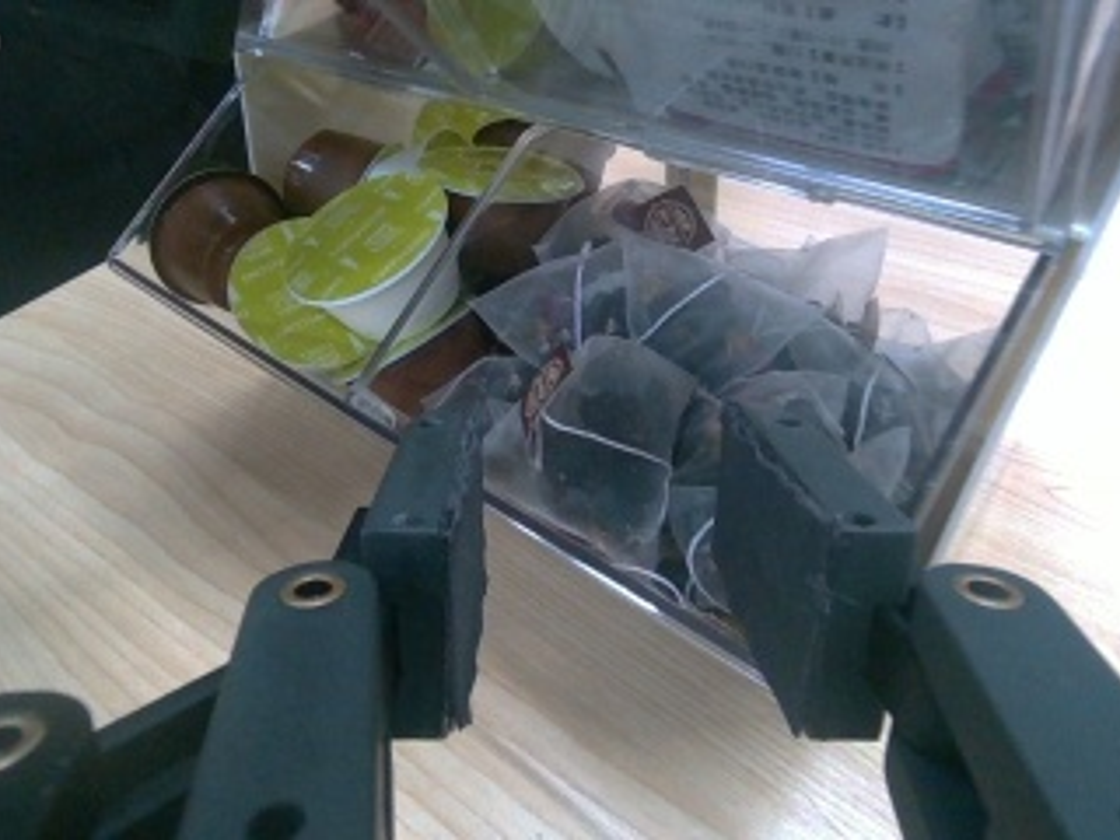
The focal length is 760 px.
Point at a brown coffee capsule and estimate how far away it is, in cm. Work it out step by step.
Pixel: (330, 162)
Edge pixels: (287, 205), (354, 138)
Size in pixels = √((354 - 287)² + (205 - 138)²) = 95 px
True size ≈ 3.5 cm
Depth = focal length × true size / size in pixels = 760 × 3.5 / 95 = 28.0 cm
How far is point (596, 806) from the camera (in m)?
0.190
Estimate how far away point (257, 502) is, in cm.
27.8
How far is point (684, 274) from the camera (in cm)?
19.9
